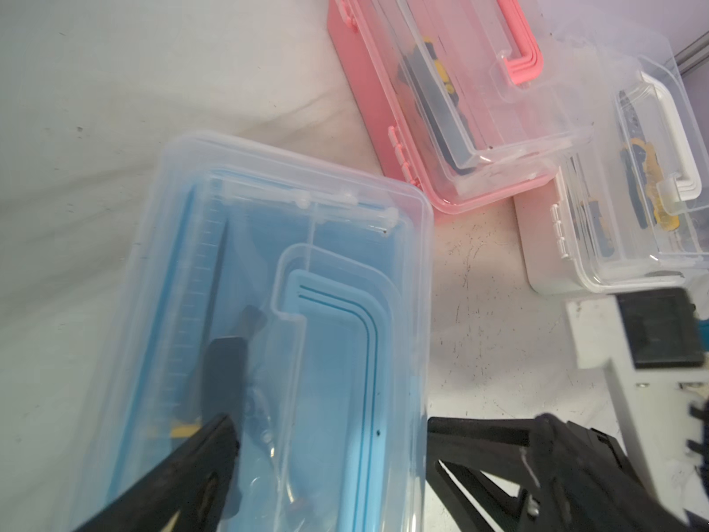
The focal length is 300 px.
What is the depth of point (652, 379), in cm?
13.2
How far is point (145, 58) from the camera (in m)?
0.27
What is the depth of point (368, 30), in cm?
26.5
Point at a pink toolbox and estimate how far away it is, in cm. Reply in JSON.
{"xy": [467, 95], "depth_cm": 23.8}
